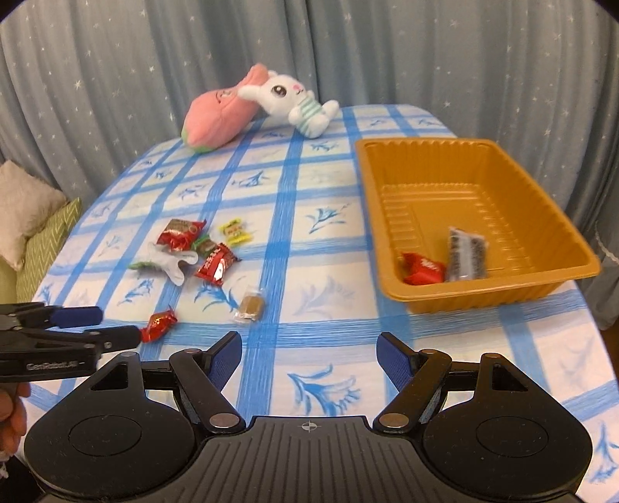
(1) what is distance of pixel (337, 172) to the camera
Solution: Looks like 42.9 centimetres.
(2) what is distance of pixel (493, 207) to the camera
Solution: Looks like 33.0 centimetres.
(3) what is distance of pixel (229, 253) to the camera
Solution: Looks like 32.0 centimetres.
